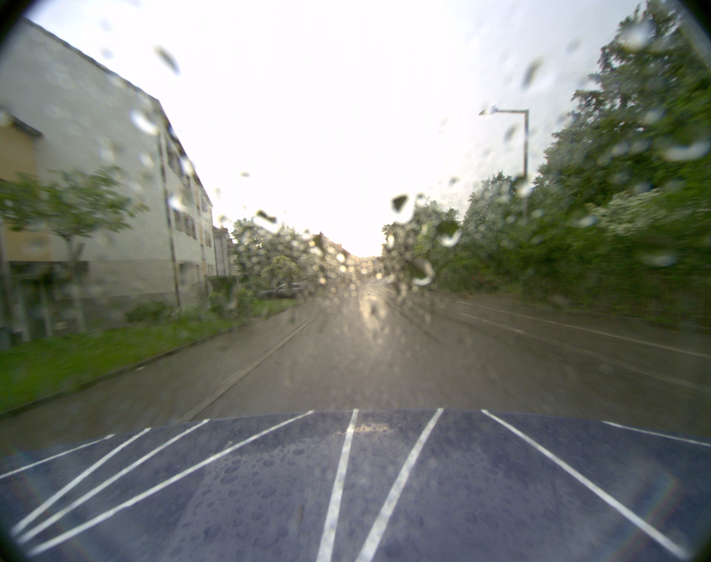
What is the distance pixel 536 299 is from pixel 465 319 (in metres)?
3.28

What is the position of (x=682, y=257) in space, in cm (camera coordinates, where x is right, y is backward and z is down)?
(701, -538, -56)

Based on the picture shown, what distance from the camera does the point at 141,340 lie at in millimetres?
6223

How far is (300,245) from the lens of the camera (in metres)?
56.7

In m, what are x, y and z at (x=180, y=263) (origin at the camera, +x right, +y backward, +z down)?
(-8.24, -11.66, -0.94)

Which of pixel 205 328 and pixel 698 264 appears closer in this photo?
pixel 698 264

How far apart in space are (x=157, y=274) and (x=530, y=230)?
14.5 meters

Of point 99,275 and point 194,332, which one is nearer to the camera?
point 194,332

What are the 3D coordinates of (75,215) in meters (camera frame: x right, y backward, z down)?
(-5.91, -5.24, -1.43)

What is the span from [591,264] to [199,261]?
19653 millimetres

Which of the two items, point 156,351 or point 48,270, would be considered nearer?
point 156,351

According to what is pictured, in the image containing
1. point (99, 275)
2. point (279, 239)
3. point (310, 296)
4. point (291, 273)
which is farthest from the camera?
point (279, 239)

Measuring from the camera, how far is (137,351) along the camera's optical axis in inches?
212

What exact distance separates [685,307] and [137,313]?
14181 millimetres

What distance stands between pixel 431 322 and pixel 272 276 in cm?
2461

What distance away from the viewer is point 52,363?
4735 millimetres

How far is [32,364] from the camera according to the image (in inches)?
181

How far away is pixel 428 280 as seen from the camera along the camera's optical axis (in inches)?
998

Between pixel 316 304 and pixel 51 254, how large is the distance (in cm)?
1261

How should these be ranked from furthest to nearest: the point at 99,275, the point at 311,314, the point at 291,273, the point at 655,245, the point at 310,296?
the point at 291,273 > the point at 310,296 > the point at 311,314 > the point at 99,275 > the point at 655,245

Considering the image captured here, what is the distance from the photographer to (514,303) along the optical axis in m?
12.5

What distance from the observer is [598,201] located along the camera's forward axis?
10820mm

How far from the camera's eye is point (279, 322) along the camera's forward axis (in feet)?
34.3
